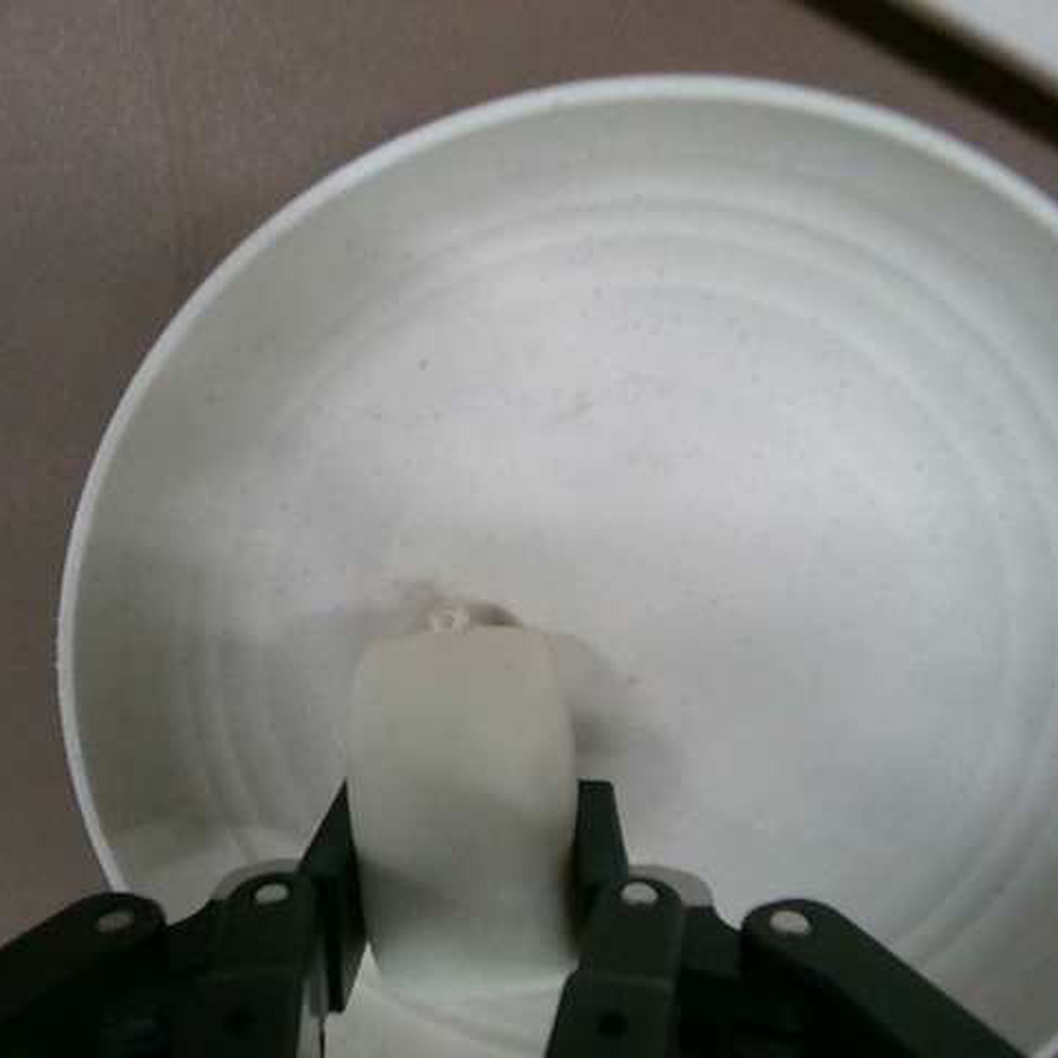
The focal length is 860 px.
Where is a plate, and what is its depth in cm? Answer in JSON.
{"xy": [743, 441], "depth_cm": 15.1}
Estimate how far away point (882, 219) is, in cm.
13.5
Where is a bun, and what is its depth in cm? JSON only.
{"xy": [459, 805], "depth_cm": 13.2}
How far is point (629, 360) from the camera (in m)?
0.147
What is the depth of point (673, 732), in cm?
16.4
